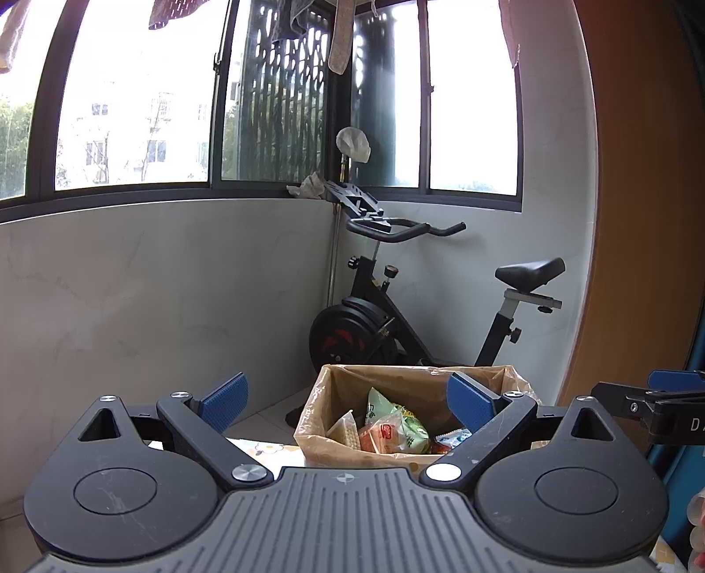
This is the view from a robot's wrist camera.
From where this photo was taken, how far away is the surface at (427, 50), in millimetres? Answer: 1210 mm
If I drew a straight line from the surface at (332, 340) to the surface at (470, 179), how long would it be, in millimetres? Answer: 861 mm
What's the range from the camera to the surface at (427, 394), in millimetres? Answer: 474 mm
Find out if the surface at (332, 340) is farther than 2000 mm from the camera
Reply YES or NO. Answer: NO
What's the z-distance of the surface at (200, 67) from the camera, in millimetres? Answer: 1089 mm
